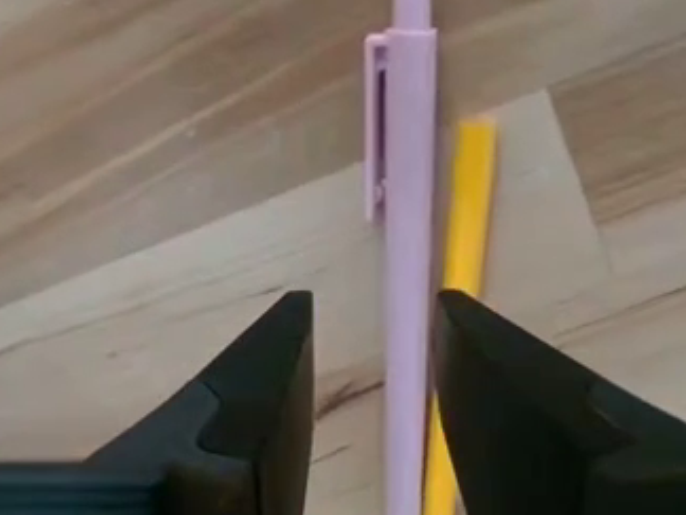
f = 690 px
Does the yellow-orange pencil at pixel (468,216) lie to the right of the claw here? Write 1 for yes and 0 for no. 1
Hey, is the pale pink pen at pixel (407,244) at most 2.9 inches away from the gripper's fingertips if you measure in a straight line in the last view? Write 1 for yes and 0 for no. 1
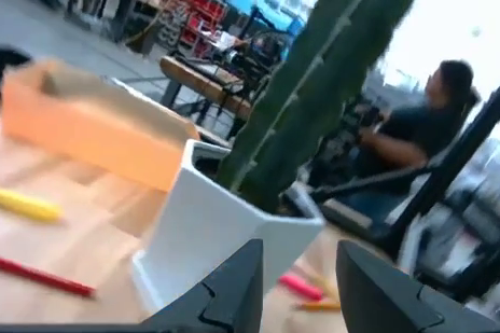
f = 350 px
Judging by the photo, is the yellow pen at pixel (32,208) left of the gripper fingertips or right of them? Left
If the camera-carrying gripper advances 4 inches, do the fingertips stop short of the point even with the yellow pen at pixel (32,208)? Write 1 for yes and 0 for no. 1
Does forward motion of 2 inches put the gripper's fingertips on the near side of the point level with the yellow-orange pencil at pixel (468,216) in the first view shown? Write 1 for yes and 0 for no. 0
